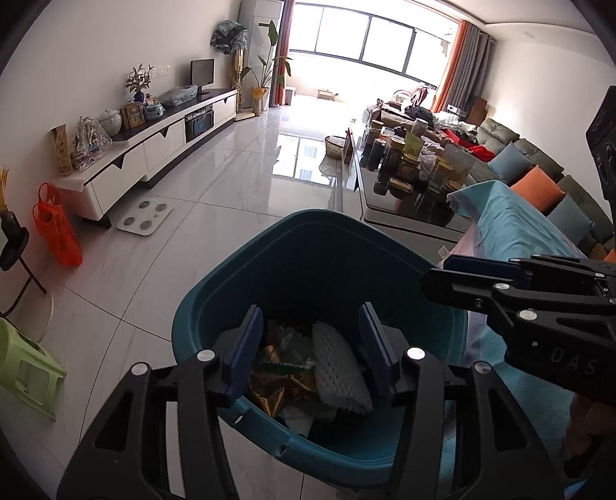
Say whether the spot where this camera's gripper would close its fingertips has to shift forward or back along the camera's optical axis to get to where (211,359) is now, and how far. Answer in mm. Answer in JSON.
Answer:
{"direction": "back", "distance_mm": 60}

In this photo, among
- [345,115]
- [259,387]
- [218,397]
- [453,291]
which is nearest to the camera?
[218,397]

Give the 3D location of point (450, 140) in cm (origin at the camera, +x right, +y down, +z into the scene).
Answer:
(147.3, -113.6, 195.9)

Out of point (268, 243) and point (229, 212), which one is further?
point (229, 212)

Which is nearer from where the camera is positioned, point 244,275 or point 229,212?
point 244,275

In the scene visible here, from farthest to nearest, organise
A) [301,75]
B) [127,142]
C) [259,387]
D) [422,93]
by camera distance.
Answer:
[301,75] > [422,93] > [127,142] > [259,387]

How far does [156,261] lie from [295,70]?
467.4 centimetres

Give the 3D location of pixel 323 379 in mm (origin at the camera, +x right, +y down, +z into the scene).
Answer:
(13, 122, 196)

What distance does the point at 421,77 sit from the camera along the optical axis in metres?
3.496

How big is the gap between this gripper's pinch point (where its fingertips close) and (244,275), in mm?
68

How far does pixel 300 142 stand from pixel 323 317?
7.197 feet

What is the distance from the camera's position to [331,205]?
1.435 m

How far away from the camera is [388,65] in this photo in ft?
11.502

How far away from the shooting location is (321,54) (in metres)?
3.530

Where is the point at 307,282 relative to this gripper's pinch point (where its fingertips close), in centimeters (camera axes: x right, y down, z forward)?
(-0.2, 0.1, 12.2)

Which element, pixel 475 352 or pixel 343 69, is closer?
pixel 475 352

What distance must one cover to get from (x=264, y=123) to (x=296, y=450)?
2.896m

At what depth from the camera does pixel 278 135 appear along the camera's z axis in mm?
2214

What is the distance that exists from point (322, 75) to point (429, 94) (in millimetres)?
2211

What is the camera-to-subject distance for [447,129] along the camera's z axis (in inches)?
86.15

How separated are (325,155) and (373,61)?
137.97 inches

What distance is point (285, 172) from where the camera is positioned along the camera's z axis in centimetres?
164.8

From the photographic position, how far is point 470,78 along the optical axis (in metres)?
2.199

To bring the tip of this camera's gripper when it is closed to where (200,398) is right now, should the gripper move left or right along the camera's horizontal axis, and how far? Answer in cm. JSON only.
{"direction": "left", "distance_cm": 3.1}

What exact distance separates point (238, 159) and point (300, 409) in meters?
1.819

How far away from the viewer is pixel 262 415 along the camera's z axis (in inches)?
3.78

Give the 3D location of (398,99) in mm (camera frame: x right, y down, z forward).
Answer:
(1709, -2877, 3667)
